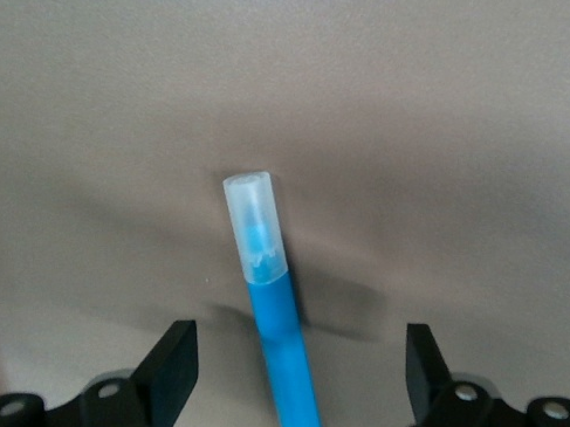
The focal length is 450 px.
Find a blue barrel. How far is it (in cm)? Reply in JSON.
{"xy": [279, 339], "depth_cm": 15.7}
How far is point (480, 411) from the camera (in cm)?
10.3
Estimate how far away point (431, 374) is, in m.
0.119
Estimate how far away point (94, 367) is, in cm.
17.5
